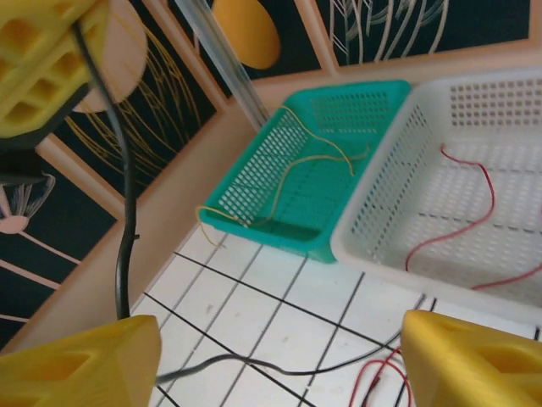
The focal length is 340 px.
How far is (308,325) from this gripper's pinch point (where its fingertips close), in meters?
0.397

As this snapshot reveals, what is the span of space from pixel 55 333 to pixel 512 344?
0.754m

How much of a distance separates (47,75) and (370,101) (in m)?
0.579

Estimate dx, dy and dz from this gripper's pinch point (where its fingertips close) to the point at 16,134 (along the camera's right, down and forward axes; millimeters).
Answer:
(-90, -59, 21)

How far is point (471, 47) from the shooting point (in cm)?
51.0

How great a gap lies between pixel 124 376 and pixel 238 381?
1.427 feet

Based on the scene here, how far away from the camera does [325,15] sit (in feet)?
1.967

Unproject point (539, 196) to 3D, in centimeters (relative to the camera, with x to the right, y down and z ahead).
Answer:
(34.6, -1.4, 42.5)

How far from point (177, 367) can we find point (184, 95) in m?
0.561

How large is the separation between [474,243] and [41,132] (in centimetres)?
46.6

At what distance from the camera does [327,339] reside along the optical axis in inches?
17.28

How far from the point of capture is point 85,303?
2.173 ft

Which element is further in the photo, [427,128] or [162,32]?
[162,32]

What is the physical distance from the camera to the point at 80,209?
2.083 feet

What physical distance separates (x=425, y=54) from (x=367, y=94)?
0.109 m

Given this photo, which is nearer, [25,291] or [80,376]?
[80,376]

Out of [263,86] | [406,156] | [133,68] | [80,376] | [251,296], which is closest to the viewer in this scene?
[80,376]

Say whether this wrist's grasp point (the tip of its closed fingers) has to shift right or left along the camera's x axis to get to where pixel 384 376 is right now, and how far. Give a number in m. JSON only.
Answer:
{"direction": "right", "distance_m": 0.128}

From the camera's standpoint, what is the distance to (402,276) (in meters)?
0.335

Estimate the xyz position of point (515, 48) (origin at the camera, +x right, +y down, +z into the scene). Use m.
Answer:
(0.354, -0.229, 0.480)

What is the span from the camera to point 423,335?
7.9 centimetres

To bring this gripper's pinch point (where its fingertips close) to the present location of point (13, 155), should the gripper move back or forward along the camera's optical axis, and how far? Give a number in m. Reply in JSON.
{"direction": "forward", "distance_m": 0.046}

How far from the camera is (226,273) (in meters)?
0.605

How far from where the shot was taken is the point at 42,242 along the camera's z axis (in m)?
0.597

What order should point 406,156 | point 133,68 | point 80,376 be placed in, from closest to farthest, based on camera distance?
1. point 80,376
2. point 406,156
3. point 133,68

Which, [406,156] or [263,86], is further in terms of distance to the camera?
[263,86]

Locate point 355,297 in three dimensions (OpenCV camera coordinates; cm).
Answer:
(11.6, 12.4, 45.9)
